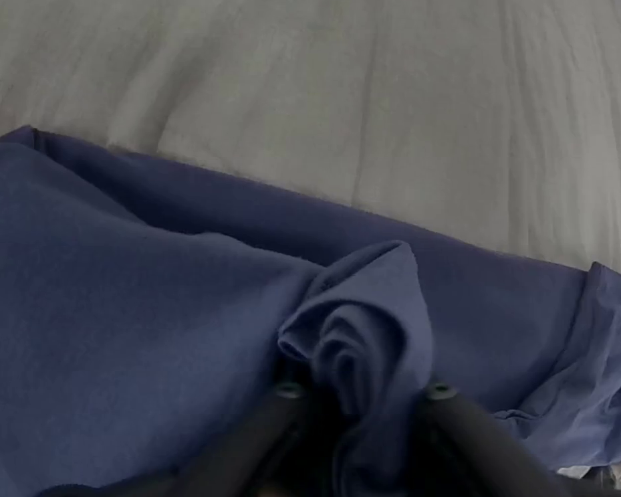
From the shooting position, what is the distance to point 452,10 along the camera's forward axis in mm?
186

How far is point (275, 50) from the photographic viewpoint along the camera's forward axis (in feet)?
0.43

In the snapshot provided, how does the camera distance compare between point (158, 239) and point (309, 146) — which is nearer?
point (158, 239)

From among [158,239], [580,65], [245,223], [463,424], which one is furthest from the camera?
[580,65]

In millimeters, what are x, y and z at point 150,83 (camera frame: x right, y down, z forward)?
(-54, -51, 110)

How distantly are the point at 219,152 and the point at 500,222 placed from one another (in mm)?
153

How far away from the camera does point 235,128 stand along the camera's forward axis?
0.12m

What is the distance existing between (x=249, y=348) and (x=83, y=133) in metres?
0.08

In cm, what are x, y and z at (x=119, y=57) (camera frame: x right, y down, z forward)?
(-6.5, -5.9, 10.5)

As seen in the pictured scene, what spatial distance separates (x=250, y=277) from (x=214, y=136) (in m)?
0.05

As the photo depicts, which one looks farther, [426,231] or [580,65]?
[580,65]

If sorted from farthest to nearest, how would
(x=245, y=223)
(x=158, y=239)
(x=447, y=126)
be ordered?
(x=447, y=126) > (x=245, y=223) > (x=158, y=239)

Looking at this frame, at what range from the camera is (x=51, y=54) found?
0.09 meters

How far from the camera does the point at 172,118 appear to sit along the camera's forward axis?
11.4 centimetres

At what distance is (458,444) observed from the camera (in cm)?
6.8

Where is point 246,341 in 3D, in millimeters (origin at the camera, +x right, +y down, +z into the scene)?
(-18, 25, 101)

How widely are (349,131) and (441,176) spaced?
54 mm

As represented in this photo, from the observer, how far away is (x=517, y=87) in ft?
0.70

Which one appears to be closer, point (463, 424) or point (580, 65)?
point (463, 424)

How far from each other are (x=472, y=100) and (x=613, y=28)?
1.716 ft

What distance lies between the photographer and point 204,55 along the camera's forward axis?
0.12 m

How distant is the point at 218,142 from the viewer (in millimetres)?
121

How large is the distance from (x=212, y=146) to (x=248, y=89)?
0.084 ft
